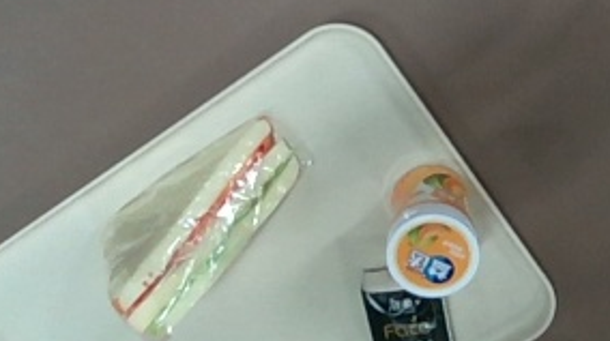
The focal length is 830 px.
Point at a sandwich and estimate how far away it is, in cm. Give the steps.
Position in the image: (183, 230)
Edges: (114, 305), (272, 127)
Size in the image = √((272 − 114)² + (305 − 127)²) = 238 px
Physical size ≈ 16.4 cm
Depth = focal length × physical size ÷ size in the image = 830 × 16.4 ÷ 238 = 57.2 cm
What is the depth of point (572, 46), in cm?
54.8
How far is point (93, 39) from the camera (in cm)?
56.6
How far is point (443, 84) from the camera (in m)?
0.558
